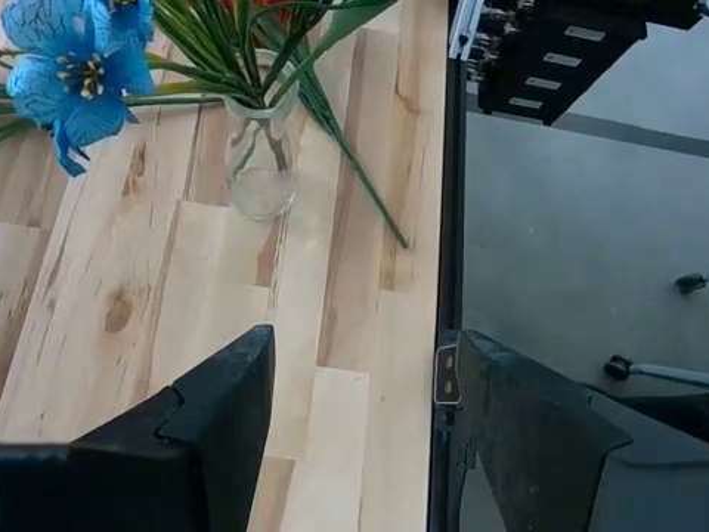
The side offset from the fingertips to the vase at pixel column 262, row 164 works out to 7.0 centimetres left.
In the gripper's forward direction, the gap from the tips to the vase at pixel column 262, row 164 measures 32.5 centimetres.
